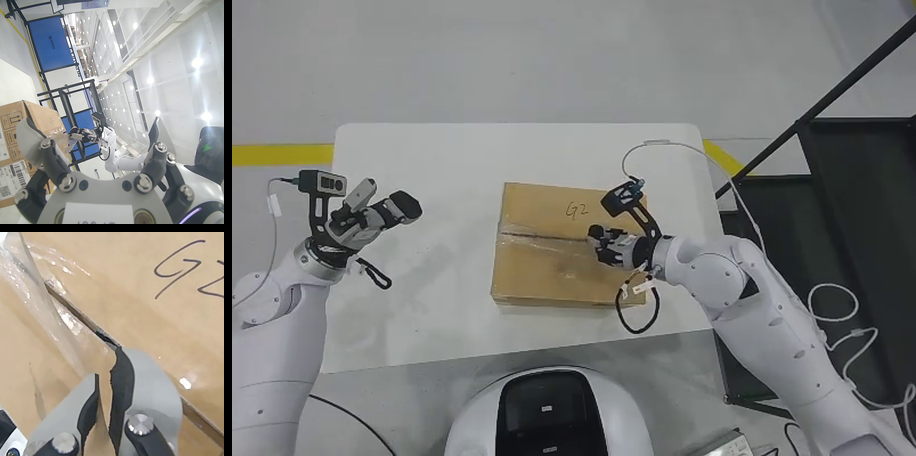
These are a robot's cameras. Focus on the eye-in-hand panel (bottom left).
### What is the Euclidean distance between point (36, 282) and point (155, 427)?
Options: 137 cm | 34 cm | 68 cm | 17 cm
17 cm

### Roughly how far is point (222, 267) from point (150, 240) in the actual scene?
Options: 3 cm | 5 cm
5 cm

### If I'm looking through this camera, how far away is point (222, 267)?
Options: 16 cm | 5 cm | 9 cm | 29 cm
16 cm

### At what distance from the camera does point (150, 240) appear?
Options: 9 cm | 18 cm | 35 cm
18 cm

### closest to cam between point (71, 354) and point (205, 338)?
Options: point (205, 338) | point (71, 354)
point (205, 338)

### Compare the depth of point (67, 250) and point (155, 427); which is closer to the camera?
Options: point (67, 250) | point (155, 427)
point (155, 427)

### Not the pixel distance, the real one: how far is point (67, 250) from point (71, 354)?
Options: 13 cm | 5 cm | 8 cm | 4 cm
8 cm

### Tell me the distance from the camera to point (36, 282).
Options: 5 cm | 21 cm | 43 cm | 10 cm
21 cm

